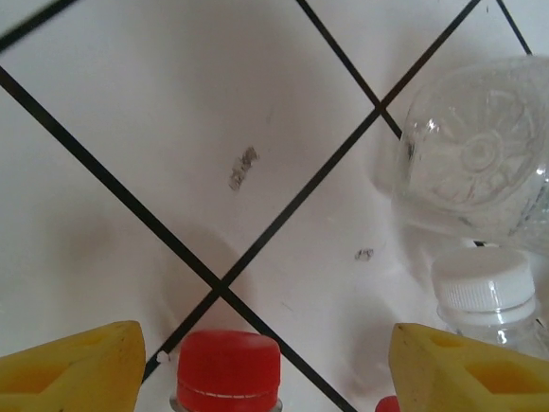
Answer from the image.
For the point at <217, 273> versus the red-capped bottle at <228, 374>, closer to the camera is the red-capped bottle at <228, 374>.
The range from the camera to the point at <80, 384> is 6.3 centimeters.
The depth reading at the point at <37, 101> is 10.8 centimeters.
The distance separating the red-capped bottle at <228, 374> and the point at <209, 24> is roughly 11.4 centimeters.
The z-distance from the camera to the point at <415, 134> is 15.0 centimeters.
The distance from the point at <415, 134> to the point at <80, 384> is 13.8 centimeters.
